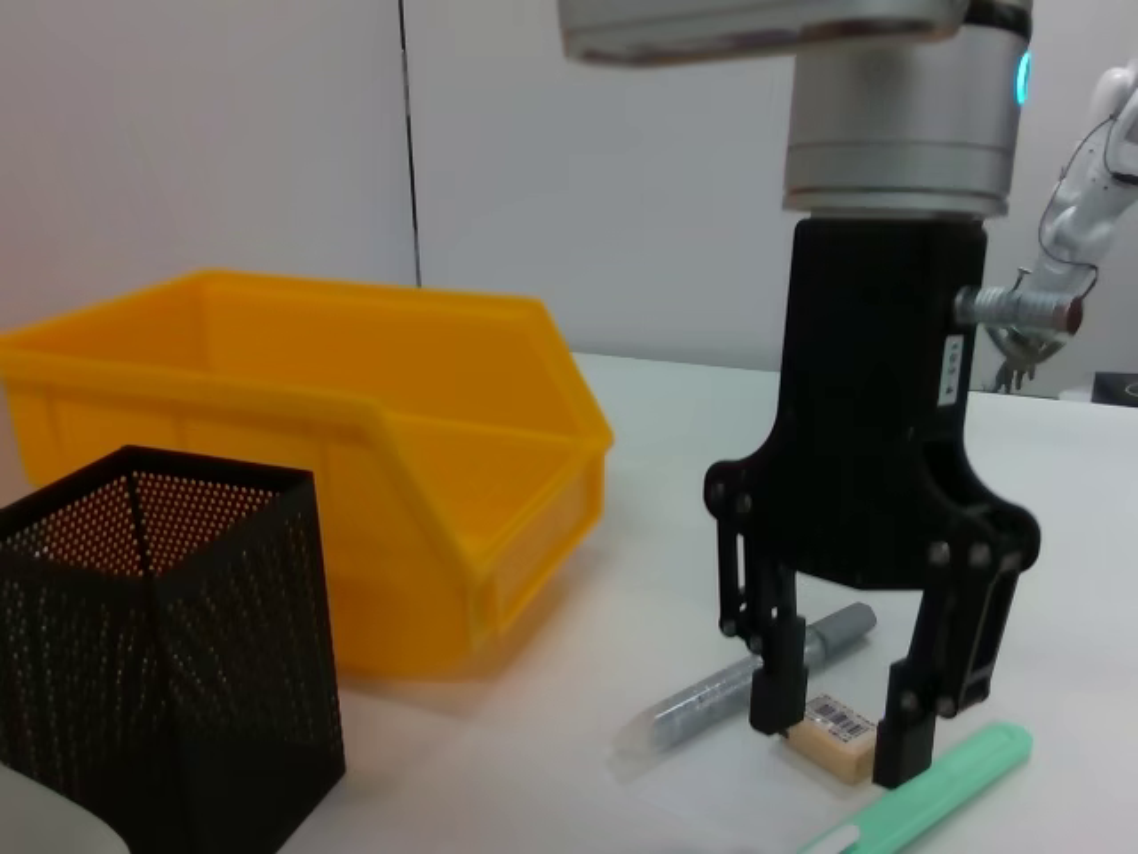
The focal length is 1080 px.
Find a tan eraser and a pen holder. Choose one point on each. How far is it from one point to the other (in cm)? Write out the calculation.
Tan eraser: pixel (831, 737), depth: about 36.3 cm
Pen holder: pixel (168, 675), depth: about 28.0 cm
Gap in the image plane: about 19.5 cm
Depth gap = 36.3 - 28.0 = 8.3 cm
Distance = sqrt(gap in the image plane^2 + depth gap^2) = sqrt(19.5^2 + 8.3^2) = 21.2 cm
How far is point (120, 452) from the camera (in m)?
0.351
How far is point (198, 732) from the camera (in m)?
0.293
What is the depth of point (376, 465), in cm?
37.1
